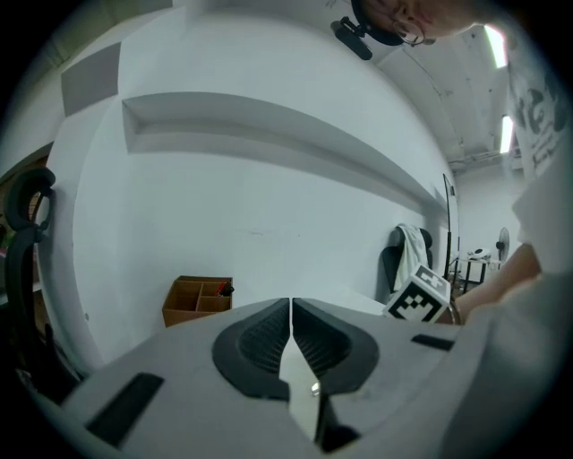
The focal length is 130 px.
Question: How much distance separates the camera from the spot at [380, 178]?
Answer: Around 79 cm

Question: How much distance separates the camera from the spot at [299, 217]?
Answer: Around 56 cm

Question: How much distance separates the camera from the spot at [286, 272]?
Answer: Around 54 cm

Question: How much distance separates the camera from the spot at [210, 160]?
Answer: Around 43 cm

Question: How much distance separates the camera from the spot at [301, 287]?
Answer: Around 56 cm

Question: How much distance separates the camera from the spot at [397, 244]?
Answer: Around 75 cm

